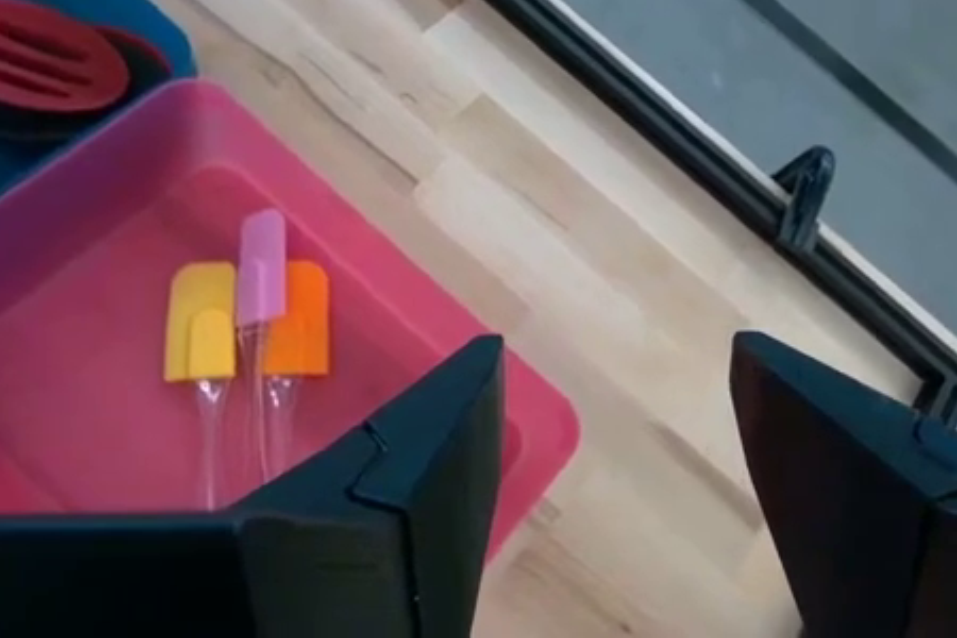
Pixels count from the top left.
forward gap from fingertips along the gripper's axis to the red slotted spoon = 9.8 inches
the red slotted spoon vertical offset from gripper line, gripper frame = up by 1.2 inches
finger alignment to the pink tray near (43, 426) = left by 10.0 inches, down by 5.2 inches
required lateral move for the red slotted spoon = left
